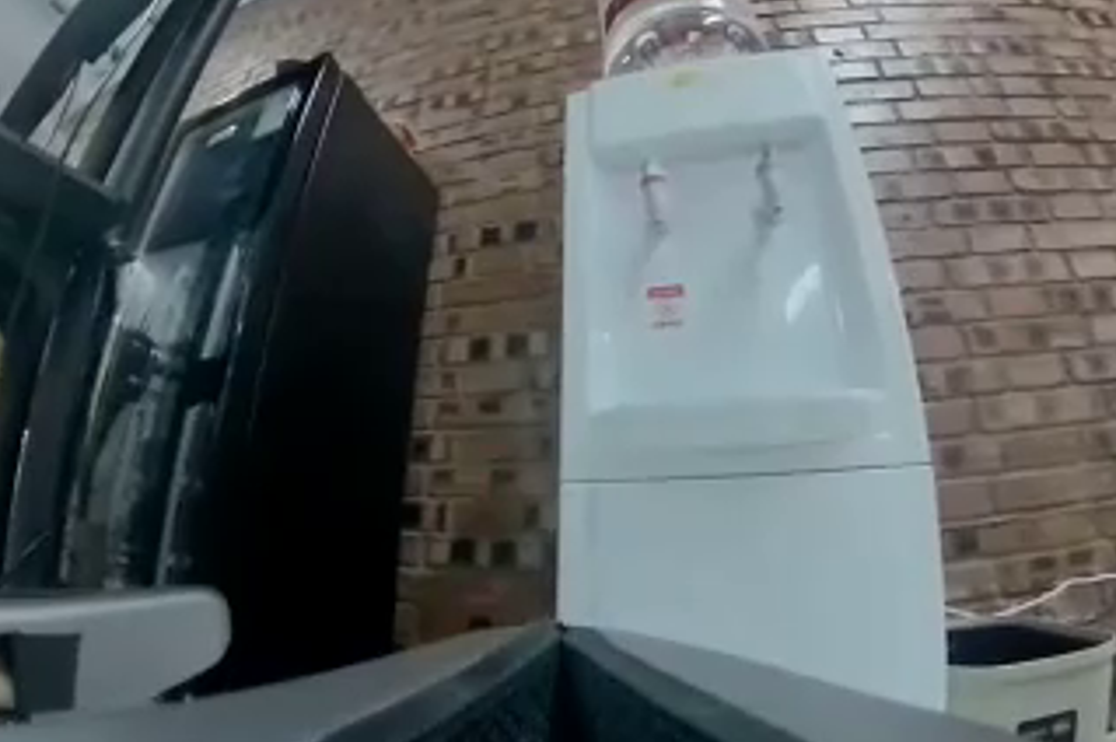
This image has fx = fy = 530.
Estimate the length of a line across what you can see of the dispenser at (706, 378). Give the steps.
Physical span ≈ 29.2 cm
Edges: (561, 378), (918, 378)
Apparent span = 918 - 561 = 357 px
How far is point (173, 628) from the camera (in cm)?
13.2
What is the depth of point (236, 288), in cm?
58.3
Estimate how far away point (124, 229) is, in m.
0.46
